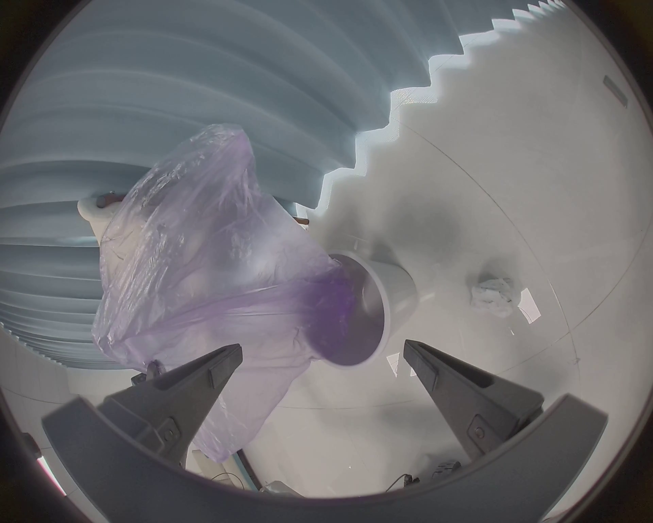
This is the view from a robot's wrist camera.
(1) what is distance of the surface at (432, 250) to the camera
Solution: 40.3 centimeters.
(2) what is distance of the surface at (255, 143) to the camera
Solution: 44.3 centimeters.
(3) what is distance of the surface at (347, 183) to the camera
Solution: 59.7 centimeters.
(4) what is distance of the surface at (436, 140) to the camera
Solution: 37.9 centimeters.
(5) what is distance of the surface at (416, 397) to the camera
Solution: 39.5 centimeters.
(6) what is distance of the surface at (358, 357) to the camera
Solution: 30.8 centimeters.
